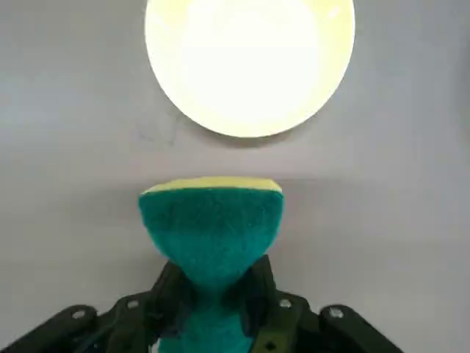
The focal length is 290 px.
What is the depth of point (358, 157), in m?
0.213
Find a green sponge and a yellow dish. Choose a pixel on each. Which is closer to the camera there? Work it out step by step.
Green sponge: pixel (213, 224), depth ≈ 11.7 cm
Yellow dish: pixel (248, 68), depth ≈ 20.3 cm
Depths: 11.7 < 20.3
Closer to the camera: green sponge
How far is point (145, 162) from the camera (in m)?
0.219
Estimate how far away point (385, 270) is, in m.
0.225
